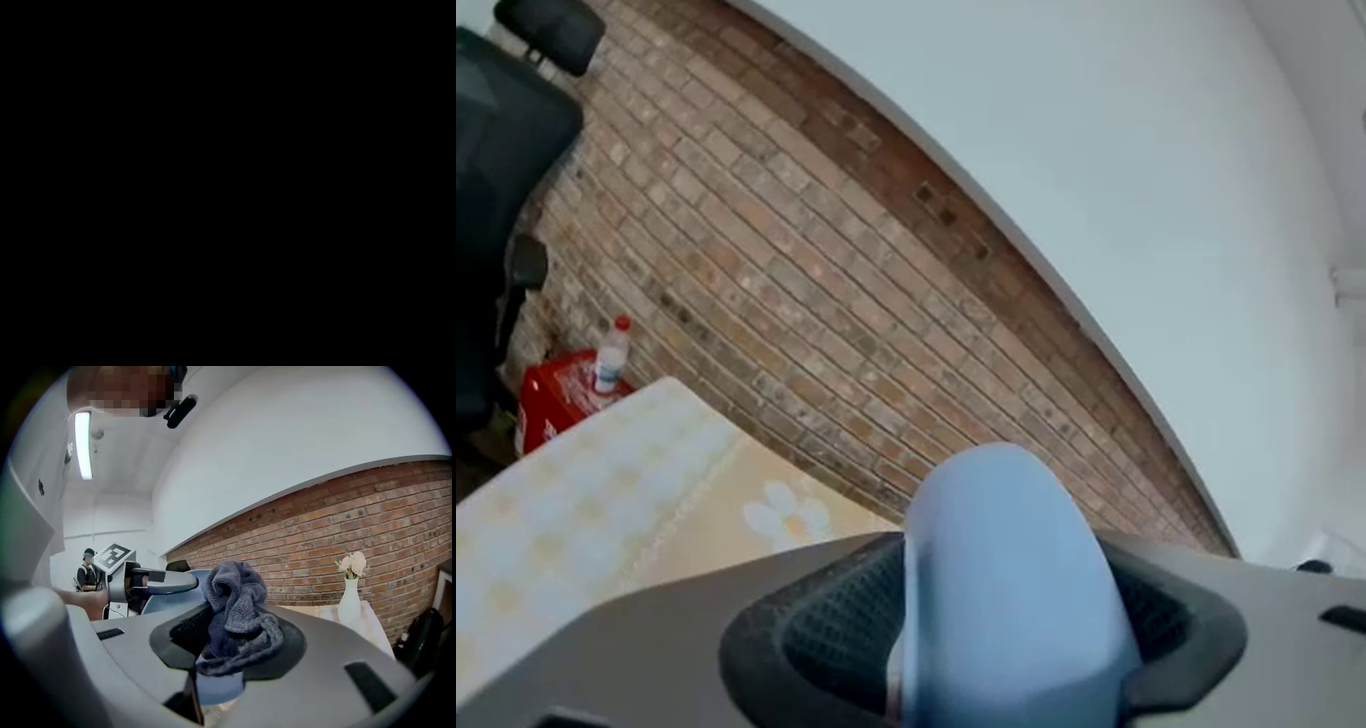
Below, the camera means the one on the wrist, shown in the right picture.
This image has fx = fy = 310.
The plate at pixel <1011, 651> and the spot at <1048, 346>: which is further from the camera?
the spot at <1048, 346>
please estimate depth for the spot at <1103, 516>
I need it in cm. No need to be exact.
99 cm
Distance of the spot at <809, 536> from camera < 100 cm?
yes
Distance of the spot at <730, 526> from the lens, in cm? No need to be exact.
45 cm
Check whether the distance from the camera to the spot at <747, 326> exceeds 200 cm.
no
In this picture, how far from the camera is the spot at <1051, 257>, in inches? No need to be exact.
25 in
